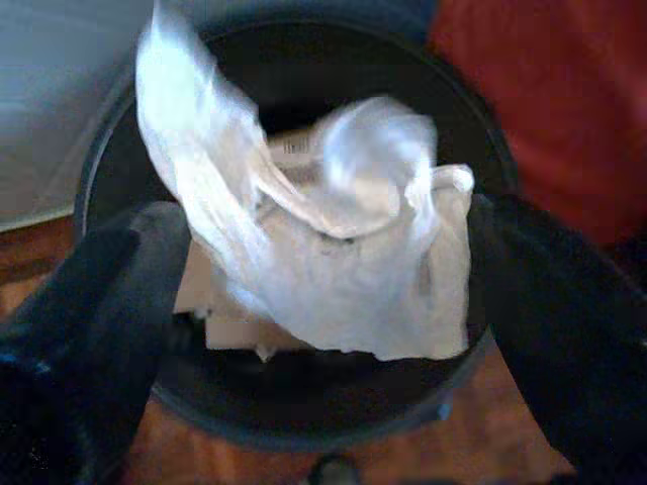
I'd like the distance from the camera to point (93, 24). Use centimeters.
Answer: Around 27.5cm.
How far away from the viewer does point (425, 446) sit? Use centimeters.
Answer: Estimated at 54.7cm.
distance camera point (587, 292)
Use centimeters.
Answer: I'd estimate 6.2cm.
